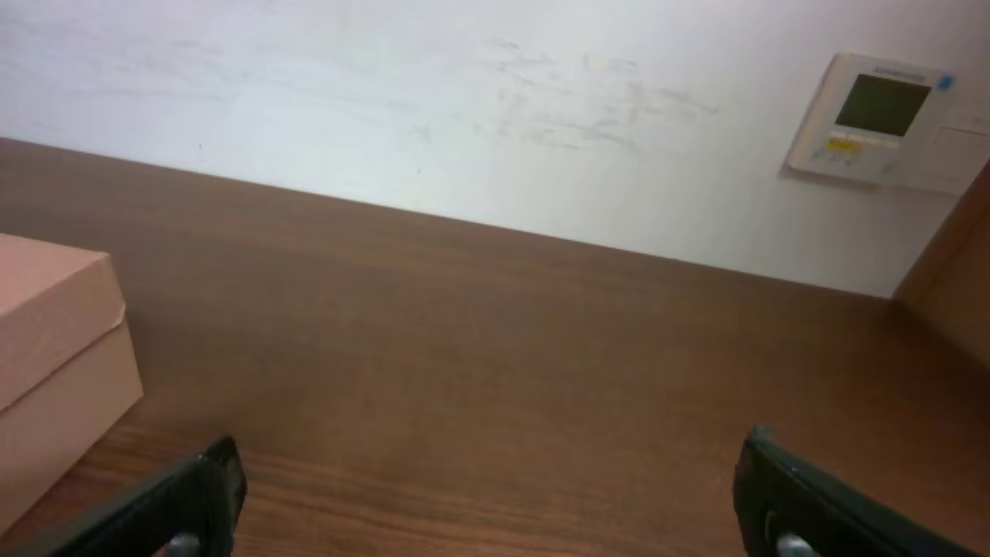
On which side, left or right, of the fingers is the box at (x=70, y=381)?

left

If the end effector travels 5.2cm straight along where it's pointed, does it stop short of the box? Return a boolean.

true

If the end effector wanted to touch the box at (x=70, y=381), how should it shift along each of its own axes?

left: 20.6cm, then down: 7.6cm, then forward: 12.7cm

